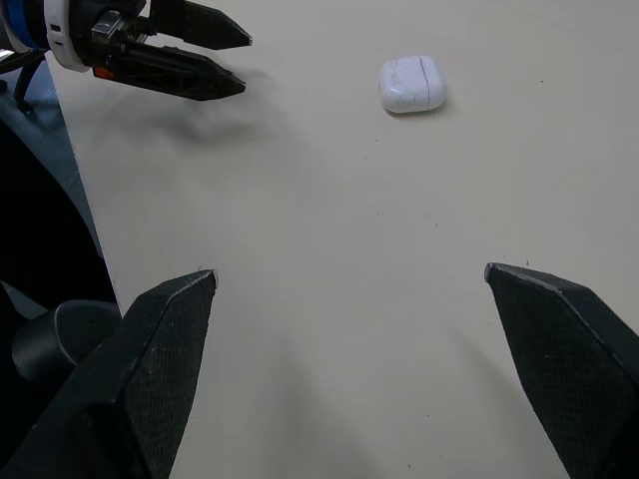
Camera distance of the case at (411, 84) in centimeters?
25.8

How far away from the viewer does the spot at (585, 318) sit in centimeters?
6.7

Quick one: depth of the spot at (556, 417) in centimeters?
7.4

camera to the spot at (510, 313) distance pls
[centimeters]
9.2

Give me the depth of the spot at (569, 431). [centimeters]
7.0

Need to know if the spot at (273, 74) is further from the camera than the spot at (567, 321). Reply YES or NO.
YES

Camera-to-spot at (132, 244) range in centimeters?
23.2

